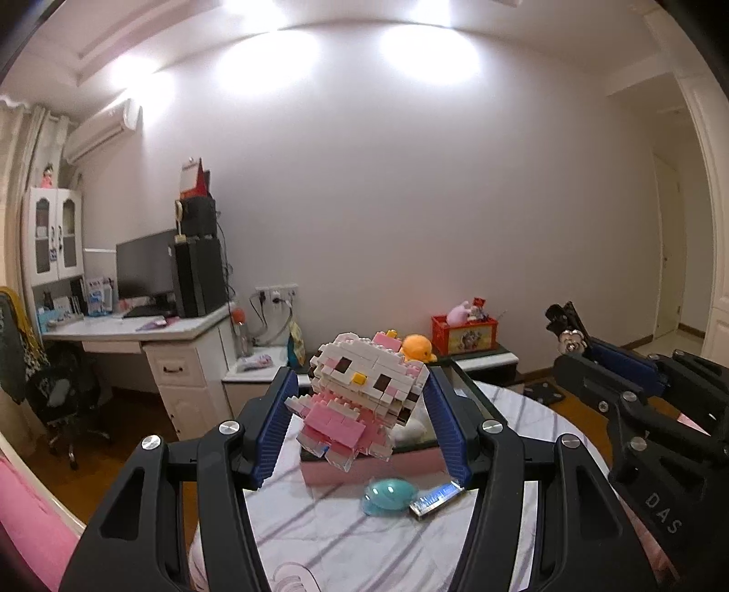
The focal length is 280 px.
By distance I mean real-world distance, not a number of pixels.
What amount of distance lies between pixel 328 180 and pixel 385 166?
31.4 centimetres

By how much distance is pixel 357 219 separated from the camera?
1.441m

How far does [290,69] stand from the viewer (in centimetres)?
124.1

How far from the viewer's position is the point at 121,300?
4.612ft

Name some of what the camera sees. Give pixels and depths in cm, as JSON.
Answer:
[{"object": "round table", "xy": [319, 538], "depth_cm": 21.9}, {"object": "red crate", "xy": [465, 333], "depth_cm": 135.6}, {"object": "monitor", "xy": [146, 269], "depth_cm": 126.8}, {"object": "white desk", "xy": [137, 333], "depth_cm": 95.8}, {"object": "teal domed case", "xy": [387, 494], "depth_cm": 25.9}, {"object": "orange plush", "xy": [417, 349], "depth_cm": 127.3}]

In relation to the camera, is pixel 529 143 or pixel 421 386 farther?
pixel 529 143

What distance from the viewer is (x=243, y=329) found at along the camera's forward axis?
1404mm

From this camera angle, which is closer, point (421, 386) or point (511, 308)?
point (421, 386)

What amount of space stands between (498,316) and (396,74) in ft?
5.332

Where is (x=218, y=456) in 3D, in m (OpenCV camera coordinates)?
(-0.037, 0.042, 0.060)

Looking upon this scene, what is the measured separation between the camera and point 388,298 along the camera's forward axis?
152.7cm

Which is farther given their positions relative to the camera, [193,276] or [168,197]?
[168,197]

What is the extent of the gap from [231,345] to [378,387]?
4.688ft

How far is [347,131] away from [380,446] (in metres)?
1.594

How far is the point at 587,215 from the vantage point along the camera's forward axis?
4.853 feet

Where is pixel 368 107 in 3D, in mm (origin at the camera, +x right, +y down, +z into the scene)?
(64, -1090, 1319)

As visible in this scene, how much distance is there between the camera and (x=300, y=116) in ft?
4.310

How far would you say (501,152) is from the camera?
1.391m
